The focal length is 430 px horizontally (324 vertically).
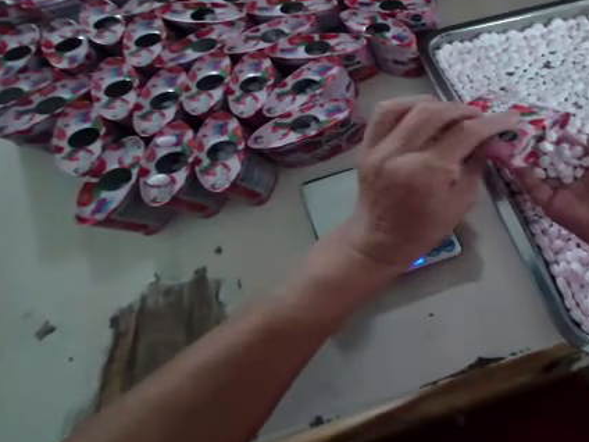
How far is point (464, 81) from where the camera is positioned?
1.282 ft

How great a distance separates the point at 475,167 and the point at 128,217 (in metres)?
0.282

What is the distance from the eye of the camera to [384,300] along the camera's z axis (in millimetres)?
386

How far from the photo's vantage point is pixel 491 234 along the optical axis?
36.7 centimetres

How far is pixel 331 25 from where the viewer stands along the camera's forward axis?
1.488 feet

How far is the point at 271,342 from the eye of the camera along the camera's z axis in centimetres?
30.5

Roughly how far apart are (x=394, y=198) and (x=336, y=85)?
0.661 feet

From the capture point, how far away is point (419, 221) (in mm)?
271

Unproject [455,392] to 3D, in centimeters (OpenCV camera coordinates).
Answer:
(11.2, 15.8, 34.7)

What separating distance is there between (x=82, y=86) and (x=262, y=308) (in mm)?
321

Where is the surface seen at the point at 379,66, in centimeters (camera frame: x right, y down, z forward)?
(6.8, -20.1, 42.7)

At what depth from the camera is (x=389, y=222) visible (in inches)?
10.93

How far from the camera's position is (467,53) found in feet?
1.289

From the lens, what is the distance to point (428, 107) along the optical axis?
0.779 feet

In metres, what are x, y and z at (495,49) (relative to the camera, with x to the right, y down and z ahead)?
(0.182, -0.222, 0.381)
